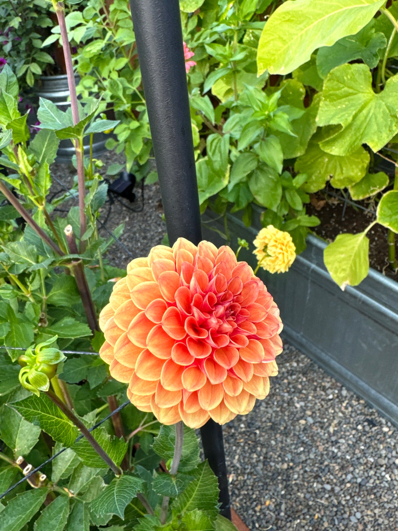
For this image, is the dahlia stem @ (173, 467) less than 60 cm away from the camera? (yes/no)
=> Yes.
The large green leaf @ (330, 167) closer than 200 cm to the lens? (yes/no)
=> Yes.
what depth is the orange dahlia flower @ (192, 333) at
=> Approximately 35.7 cm.
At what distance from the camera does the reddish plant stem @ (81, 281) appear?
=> Approximately 51.7 cm.
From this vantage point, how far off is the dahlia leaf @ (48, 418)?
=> Approximately 37.6 cm.
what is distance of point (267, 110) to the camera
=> Approximately 76.8 cm.
